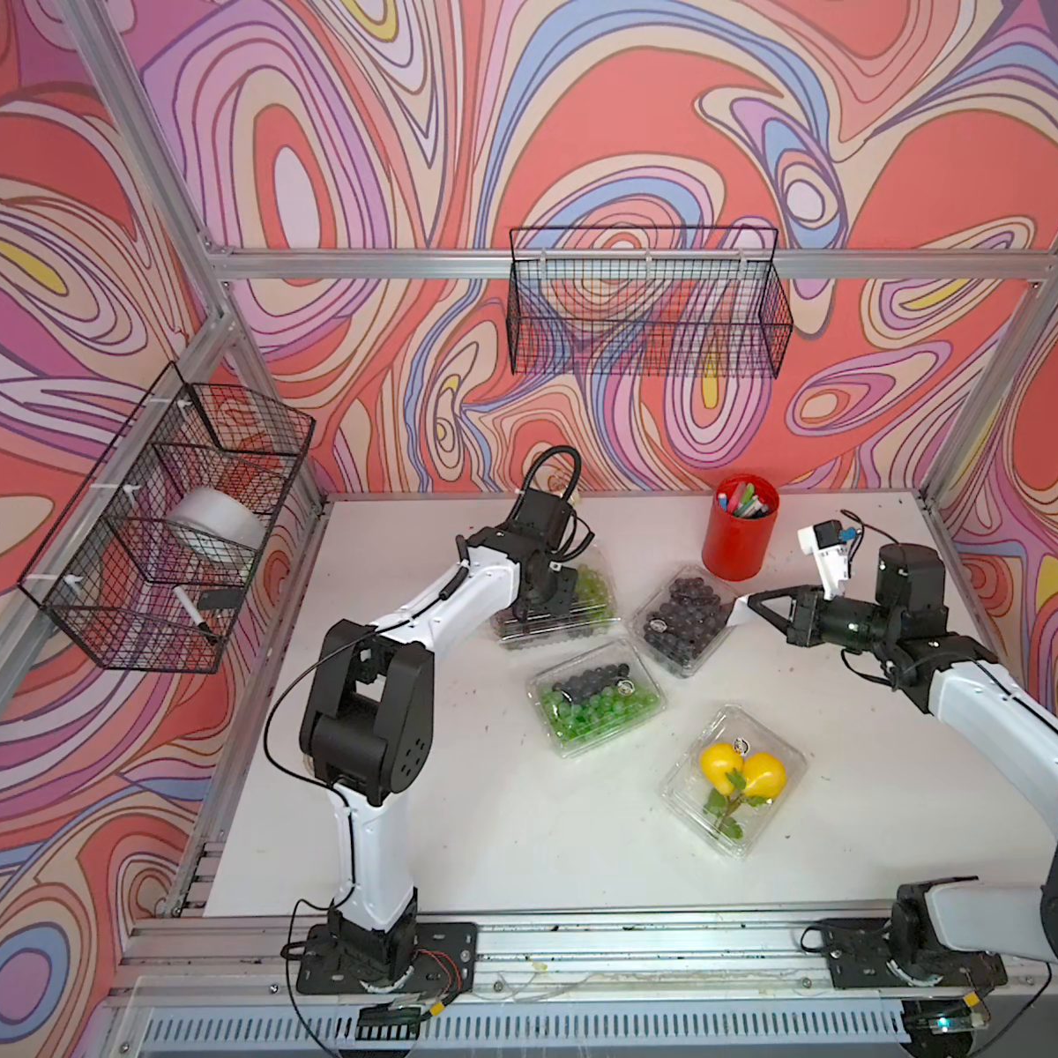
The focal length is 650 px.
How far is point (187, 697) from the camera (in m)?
0.891
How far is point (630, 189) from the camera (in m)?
0.847
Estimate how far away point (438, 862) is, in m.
0.841
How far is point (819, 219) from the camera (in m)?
0.889
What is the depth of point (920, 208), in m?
0.876
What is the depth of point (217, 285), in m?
0.907
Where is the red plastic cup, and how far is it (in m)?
(741, 517), 1.047 m
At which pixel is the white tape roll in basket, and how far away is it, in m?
(220, 515), 0.754 m
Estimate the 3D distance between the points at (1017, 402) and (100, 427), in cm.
126.8
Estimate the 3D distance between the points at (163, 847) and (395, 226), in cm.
88.2
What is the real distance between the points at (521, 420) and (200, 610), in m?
0.591
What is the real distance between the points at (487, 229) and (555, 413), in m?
0.328
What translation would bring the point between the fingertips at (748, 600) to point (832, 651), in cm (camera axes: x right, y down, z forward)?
8.3, 5.6, -6.7
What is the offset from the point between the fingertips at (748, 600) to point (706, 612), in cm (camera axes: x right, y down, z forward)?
-2.6, 2.9, 16.3
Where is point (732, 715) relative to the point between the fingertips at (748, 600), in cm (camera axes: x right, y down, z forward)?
-0.8, 16.2, 6.3
